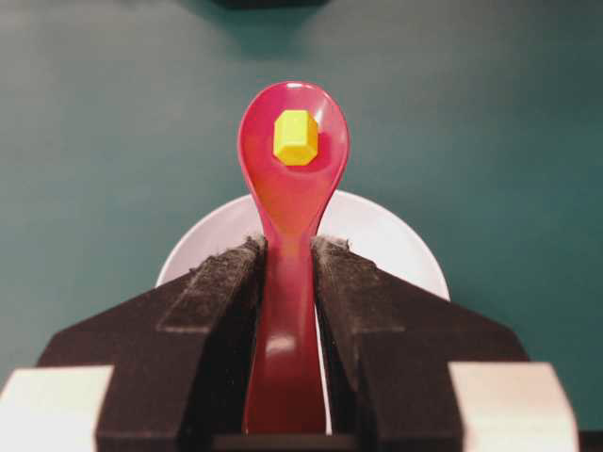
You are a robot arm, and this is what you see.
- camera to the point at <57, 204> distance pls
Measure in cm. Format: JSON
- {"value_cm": 44.4}
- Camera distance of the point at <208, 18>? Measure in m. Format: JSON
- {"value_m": 0.590}
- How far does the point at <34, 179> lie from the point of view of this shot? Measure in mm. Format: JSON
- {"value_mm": 460}
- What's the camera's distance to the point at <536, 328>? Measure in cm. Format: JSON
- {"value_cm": 37.9}
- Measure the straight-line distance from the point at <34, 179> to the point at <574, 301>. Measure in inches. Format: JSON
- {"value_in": 15.3}
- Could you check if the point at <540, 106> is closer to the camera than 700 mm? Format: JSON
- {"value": true}
